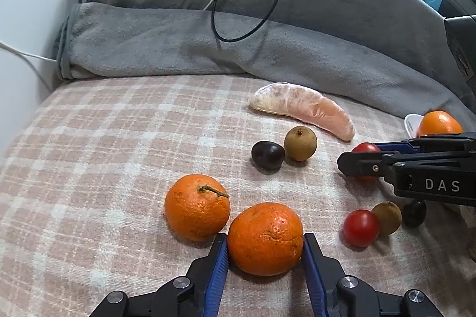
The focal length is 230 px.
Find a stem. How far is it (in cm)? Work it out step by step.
Position in the image: (206, 187)
Edges: (199, 187), (227, 194)
Size in the image = sqrt((227 - 199)^2 + (194 - 187)^2) = 29 px
True size ≈ 1.5 cm
Depth = focal length * true size / size in the image = 230 * 1.5 / 29 = 11.9 cm
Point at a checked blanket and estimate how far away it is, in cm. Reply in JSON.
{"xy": [85, 164], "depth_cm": 13.1}
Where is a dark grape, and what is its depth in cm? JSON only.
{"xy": [415, 213], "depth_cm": 16.0}
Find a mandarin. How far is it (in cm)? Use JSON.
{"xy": [265, 238], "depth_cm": 10.2}
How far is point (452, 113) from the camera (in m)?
0.313
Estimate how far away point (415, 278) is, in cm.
13.3
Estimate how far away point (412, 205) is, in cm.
16.4
